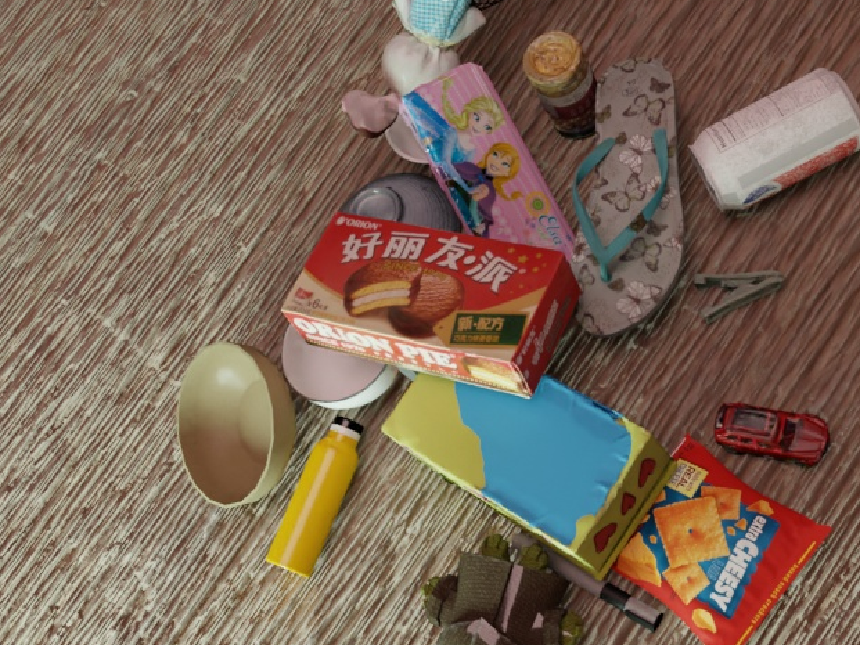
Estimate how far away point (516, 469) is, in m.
1.024
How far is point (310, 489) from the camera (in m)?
1.124
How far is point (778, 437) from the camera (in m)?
1.012
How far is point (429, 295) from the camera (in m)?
1.055
